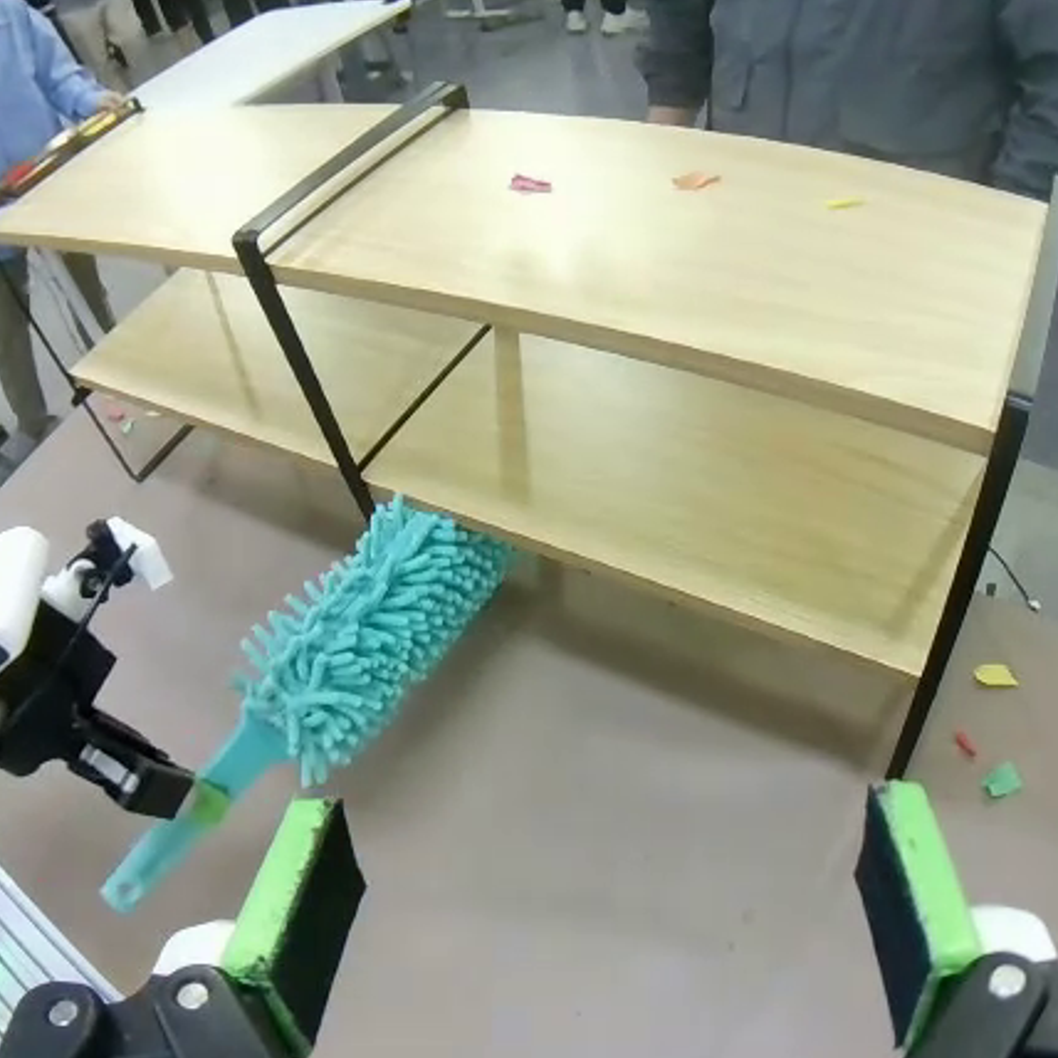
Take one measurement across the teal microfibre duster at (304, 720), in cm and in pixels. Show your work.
True size ≈ 8.4 cm
Edge pixels: (252, 668), (346, 763)
Size in pixels = √((346 - 252)² + (763 - 668)²) = 134 px
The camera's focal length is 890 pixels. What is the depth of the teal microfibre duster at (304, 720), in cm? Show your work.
Distance from the camera = focal length · true size / size in pixels = 890 · 8.4 / 134 = 55.8 cm
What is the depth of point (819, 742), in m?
0.61
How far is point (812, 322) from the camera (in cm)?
36.3
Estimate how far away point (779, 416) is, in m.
0.58
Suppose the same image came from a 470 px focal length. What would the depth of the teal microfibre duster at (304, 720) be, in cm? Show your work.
Distance from the camera = focal length · true size / size in pixels = 470 · 8.4 / 134 = 29.5 cm
